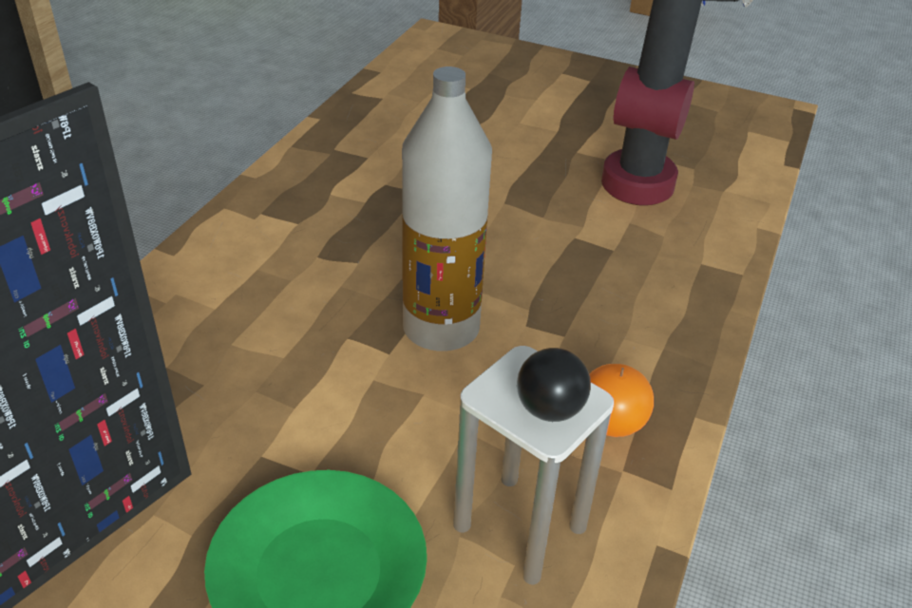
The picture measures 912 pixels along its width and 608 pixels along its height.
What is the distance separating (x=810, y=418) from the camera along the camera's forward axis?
1.81m

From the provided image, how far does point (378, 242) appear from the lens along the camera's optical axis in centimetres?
116.0

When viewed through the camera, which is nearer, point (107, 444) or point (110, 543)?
point (107, 444)

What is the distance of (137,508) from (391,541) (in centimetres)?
22.5

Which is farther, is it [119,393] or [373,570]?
[373,570]

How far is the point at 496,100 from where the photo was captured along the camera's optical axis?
145.3cm

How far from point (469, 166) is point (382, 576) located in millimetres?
380

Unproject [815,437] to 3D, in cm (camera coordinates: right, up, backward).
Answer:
(69.6, -25.8, -177.5)

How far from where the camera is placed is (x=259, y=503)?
2.718 feet

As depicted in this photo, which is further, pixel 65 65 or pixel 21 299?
pixel 65 65

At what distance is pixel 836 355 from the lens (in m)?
1.95

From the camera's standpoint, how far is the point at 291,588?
0.78 meters

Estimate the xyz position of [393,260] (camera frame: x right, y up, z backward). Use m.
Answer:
(-0.077, 0.053, -1.134)

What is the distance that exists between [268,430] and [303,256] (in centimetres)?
28.3

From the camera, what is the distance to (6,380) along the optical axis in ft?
1.80

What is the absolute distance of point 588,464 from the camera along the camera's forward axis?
77.5 cm

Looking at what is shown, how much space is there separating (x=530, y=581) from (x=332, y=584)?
0.561 feet
